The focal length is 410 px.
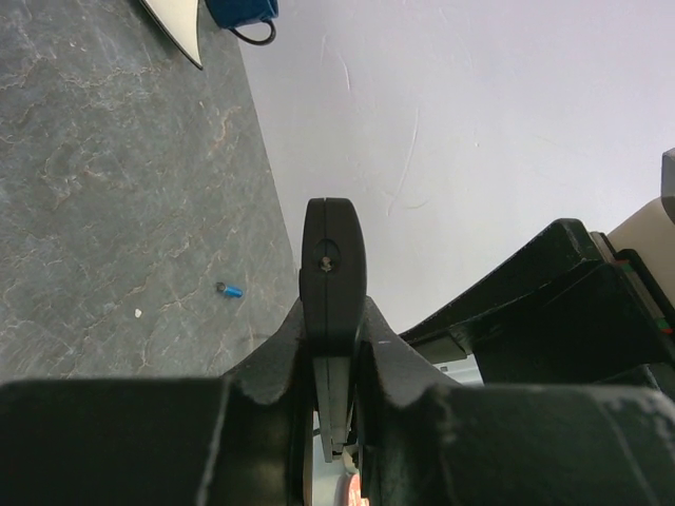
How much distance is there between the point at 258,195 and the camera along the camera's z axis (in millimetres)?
634

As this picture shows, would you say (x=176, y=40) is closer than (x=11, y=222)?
No

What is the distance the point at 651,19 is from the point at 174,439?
0.91m

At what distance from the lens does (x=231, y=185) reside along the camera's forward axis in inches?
20.90

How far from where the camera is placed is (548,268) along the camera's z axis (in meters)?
0.16

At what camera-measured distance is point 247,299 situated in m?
0.50

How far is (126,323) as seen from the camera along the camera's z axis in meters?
0.28

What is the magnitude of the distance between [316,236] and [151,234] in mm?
288

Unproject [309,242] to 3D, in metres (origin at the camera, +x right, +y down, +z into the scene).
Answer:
(-0.007, -0.002, 0.088)

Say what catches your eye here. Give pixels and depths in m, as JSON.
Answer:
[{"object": "remote", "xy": [230, 291], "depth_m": 0.447}]

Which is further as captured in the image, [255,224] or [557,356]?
[255,224]

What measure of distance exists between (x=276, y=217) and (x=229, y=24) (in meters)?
0.30

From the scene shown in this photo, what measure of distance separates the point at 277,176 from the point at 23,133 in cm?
53.7

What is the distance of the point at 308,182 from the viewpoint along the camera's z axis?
2.502 ft

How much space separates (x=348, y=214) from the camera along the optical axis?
0.09 meters

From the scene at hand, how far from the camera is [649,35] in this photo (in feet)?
2.20

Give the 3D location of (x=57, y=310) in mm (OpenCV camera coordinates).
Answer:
(-161, 32, 230)

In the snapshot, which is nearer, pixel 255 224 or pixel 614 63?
pixel 255 224
